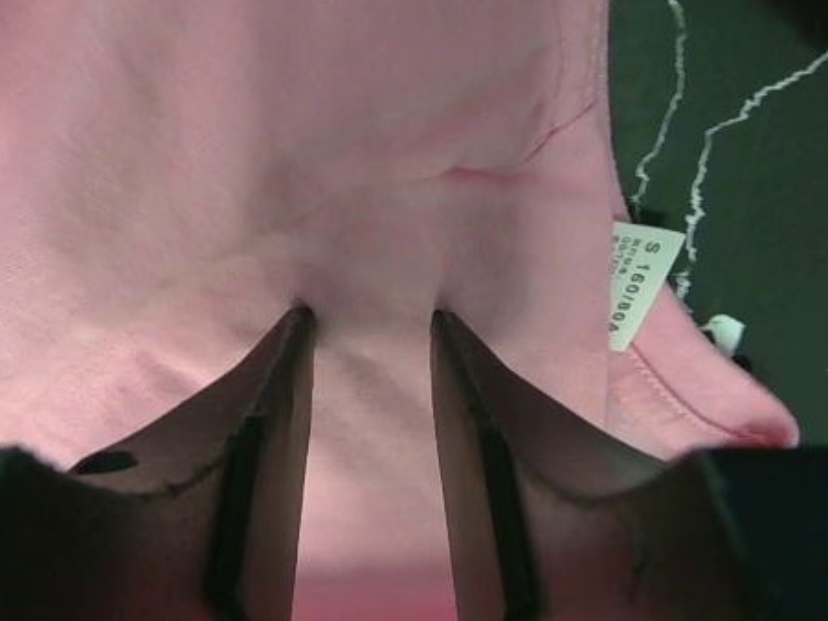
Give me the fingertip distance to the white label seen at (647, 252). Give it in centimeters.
~6 cm.
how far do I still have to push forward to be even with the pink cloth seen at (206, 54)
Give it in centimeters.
~2 cm.
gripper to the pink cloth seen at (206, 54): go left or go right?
Left.
